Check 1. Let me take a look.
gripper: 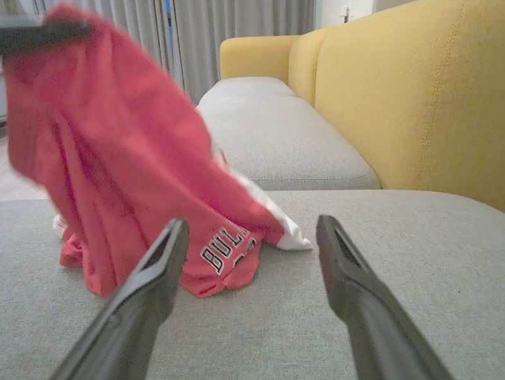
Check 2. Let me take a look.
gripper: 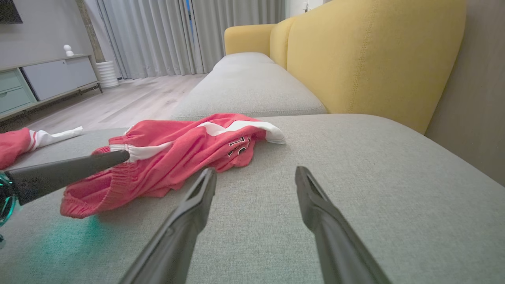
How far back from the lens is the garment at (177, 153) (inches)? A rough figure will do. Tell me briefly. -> I'd say 9 inches.
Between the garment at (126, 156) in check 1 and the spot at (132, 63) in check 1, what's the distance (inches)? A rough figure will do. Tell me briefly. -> Best guess: 3 inches.
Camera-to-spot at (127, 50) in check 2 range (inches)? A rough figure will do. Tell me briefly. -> It's 130 inches away.
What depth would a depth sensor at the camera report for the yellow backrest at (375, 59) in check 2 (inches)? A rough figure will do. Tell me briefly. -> 20 inches from the camera.
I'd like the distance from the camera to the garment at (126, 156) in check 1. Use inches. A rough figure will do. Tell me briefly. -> 9 inches from the camera.
